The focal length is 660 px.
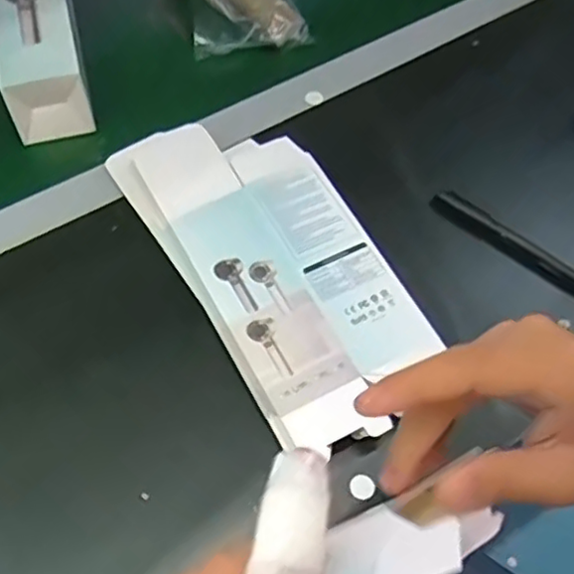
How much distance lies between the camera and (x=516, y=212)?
27.45 inches

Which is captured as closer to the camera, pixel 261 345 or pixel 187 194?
pixel 261 345

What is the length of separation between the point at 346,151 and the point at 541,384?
1.205 feet

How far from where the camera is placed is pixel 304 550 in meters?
0.181

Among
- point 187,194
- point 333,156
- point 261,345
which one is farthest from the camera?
point 333,156

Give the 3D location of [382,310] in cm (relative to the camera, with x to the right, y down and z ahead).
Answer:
(6.2, 1.6, 43.0)

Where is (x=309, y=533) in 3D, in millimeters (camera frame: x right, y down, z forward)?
(6, 70, 184)

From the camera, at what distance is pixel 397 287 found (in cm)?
44.1

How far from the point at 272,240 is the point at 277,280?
3.1 cm

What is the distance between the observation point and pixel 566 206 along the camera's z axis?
24.93 inches

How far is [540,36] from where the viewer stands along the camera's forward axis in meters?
0.726

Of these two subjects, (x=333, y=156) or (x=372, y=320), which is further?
(x=333, y=156)

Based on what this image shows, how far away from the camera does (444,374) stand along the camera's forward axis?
0.225 meters

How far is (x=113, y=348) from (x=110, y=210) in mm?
111

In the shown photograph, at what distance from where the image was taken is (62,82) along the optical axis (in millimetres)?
504

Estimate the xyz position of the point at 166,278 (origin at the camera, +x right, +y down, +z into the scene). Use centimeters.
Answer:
(-8.4, -0.6, 46.0)

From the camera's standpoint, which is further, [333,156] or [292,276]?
[333,156]

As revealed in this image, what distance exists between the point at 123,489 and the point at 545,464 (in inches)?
11.61

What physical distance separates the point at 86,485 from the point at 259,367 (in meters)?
0.148

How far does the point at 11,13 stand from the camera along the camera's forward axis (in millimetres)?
533

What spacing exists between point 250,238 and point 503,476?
0.871 feet

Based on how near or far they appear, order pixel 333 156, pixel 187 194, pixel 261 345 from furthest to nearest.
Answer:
pixel 333 156 > pixel 187 194 > pixel 261 345

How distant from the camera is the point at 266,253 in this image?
0.450 metres
